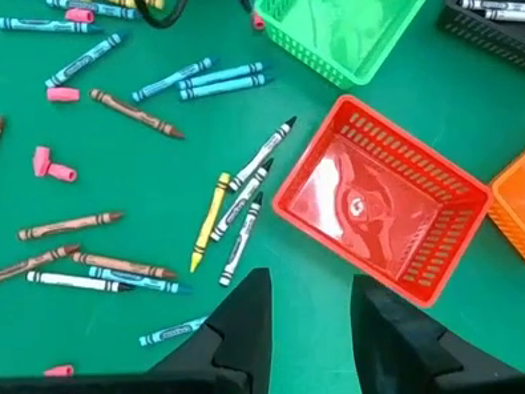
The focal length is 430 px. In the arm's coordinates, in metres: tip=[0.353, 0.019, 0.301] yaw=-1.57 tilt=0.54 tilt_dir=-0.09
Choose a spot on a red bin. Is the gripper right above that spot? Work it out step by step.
Red bin: at (383, 212)
Spot straight below the gripper: (267, 296)
Error right in the picture ≈ 0.105 m
Error up in the picture ≈ 0.076 m
Picture right, in the arm's axes = (cos(yaw), sin(yaw)) = (cos(-1.57), sin(-1.57)) = (0.001, -1.000)
Picture up, in the arm's axes = (-sin(yaw), cos(yaw)) = (1.000, 0.001)
Move = error right × picture right + error up × picture up = 0.105 × (0.001, -1.000) + 0.076 × (1.000, 0.001) = (0.076, -0.105) m
Goal = tip + move = (0.353, 0.019) + (0.076, -0.105) = (0.429, -0.086) m
Length of the move = √(0.076² + (-0.105)²) = 0.130 m
Lined up (within 0.02 m)? 0.130 ≥ 0.02, so no
